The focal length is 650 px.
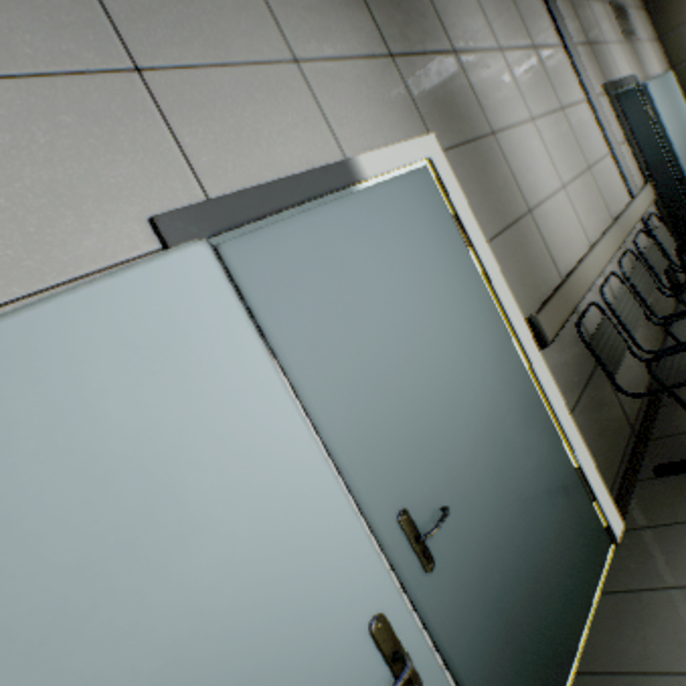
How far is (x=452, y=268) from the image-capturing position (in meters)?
2.88

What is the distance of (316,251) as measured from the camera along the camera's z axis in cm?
218

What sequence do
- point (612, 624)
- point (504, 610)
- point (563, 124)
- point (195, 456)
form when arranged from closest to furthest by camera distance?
point (195, 456) → point (504, 610) → point (612, 624) → point (563, 124)

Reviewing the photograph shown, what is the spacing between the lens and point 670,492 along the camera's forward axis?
136 inches

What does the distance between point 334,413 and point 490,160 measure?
7.40 ft

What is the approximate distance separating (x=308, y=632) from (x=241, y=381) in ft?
1.88

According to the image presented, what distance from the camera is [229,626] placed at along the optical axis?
1.23 meters

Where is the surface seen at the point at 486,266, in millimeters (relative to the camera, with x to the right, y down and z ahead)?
(663, -345, 3137)

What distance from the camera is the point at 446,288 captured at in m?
2.78

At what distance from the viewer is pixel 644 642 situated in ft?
8.32

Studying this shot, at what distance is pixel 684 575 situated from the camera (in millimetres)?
2801

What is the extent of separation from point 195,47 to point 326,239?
0.72m

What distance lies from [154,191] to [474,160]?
7.19 feet

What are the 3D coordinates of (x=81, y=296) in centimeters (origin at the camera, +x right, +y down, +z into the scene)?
(-51, -9, 124)

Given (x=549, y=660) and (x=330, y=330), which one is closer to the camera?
(x=330, y=330)

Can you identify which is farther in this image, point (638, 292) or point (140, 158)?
point (638, 292)

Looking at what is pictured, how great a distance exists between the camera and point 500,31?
4.60 m

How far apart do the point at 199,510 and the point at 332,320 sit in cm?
97

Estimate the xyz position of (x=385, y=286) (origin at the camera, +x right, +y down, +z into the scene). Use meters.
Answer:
(0.15, -0.20, 2.43)

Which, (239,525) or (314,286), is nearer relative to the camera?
(239,525)

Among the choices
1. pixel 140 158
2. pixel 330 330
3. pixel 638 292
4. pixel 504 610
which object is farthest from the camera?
pixel 638 292

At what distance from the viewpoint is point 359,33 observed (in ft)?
9.79

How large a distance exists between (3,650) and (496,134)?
3663 mm
